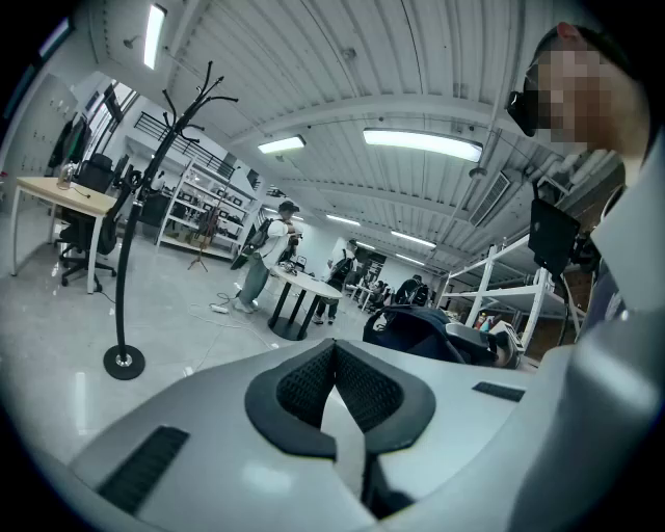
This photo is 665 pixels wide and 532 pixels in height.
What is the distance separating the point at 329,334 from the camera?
255.2 centimetres

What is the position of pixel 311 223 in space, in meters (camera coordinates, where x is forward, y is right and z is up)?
(5.378, -0.754, 1.401)

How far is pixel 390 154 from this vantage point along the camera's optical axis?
1989 millimetres

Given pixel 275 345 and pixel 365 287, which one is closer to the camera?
pixel 275 345

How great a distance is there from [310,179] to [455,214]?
3478 mm

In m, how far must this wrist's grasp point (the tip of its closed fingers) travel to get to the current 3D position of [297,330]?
2.32

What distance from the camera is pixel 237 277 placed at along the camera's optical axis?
3.02m

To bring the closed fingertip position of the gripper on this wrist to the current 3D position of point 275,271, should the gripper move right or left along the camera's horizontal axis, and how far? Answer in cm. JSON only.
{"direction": "left", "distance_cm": 67.3}

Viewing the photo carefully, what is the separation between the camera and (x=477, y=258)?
3477mm

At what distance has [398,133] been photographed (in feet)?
4.04

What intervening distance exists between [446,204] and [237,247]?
5.16m

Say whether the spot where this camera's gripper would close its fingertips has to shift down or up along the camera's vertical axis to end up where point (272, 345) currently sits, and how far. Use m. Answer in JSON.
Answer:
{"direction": "down", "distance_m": 0.872}

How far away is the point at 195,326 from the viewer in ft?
3.97

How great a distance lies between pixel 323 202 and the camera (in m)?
4.97

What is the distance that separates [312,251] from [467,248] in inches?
188.39

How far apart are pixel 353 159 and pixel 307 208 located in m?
2.93

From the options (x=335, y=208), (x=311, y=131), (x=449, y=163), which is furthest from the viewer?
(x=335, y=208)

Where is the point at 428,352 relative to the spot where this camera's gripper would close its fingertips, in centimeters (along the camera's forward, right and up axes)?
(9.3, 14.1, -8.5)

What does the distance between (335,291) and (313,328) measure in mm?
902

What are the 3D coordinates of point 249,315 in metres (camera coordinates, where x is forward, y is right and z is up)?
(1.956, -1.136, -0.710)

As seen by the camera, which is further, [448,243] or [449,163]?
[448,243]

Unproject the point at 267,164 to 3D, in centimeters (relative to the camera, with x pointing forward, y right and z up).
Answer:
(370.6, -178.2, 271.9)

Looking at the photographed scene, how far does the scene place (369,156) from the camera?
7.299 feet

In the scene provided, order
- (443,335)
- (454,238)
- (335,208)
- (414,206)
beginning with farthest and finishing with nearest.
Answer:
(335,208), (454,238), (414,206), (443,335)

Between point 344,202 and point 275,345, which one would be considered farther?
point 344,202

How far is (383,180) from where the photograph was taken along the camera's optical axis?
105.71 inches

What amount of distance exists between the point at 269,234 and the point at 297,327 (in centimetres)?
142.0
